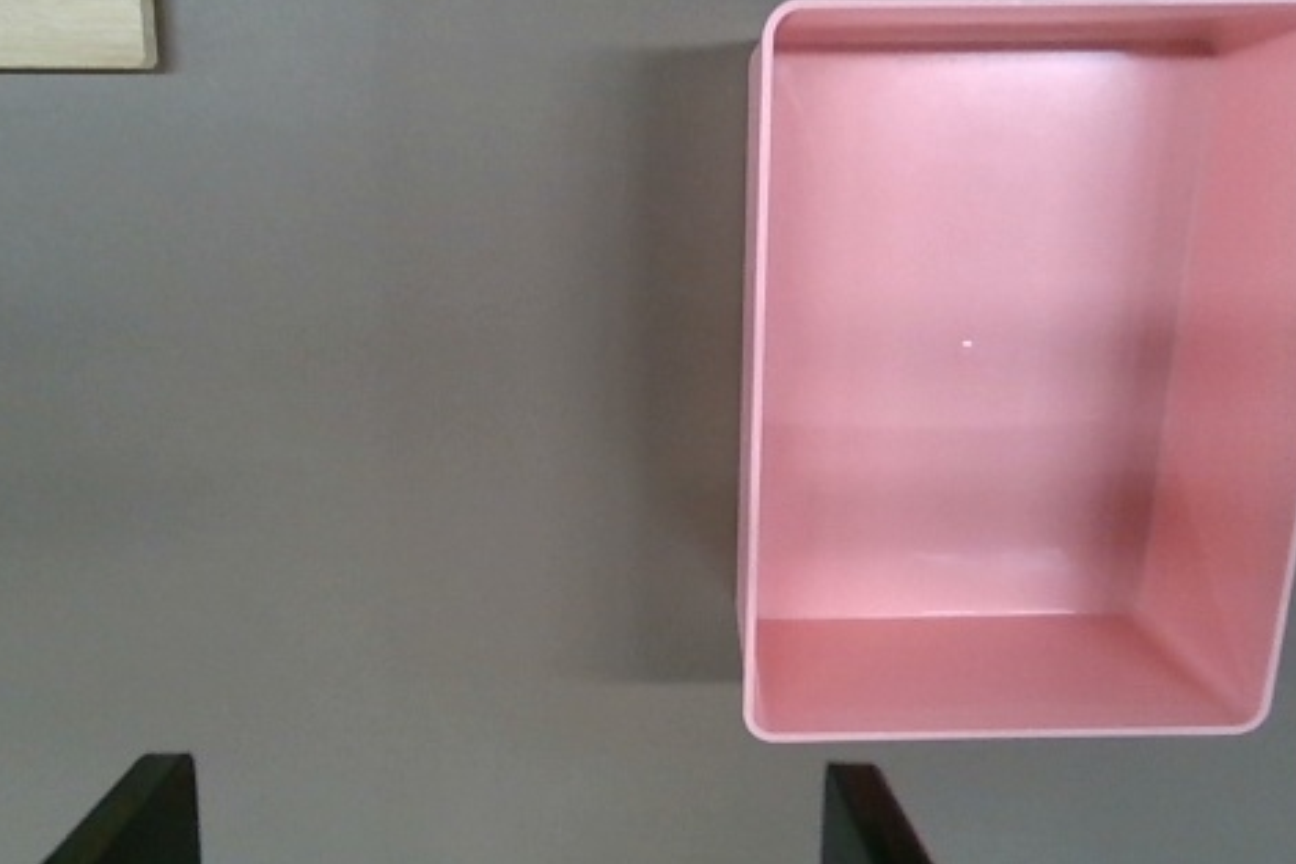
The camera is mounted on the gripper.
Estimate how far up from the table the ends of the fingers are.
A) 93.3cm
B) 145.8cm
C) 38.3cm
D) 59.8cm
C

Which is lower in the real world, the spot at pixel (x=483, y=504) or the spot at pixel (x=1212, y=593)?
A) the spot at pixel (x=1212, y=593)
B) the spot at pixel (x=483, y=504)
B

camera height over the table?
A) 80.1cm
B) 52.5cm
B

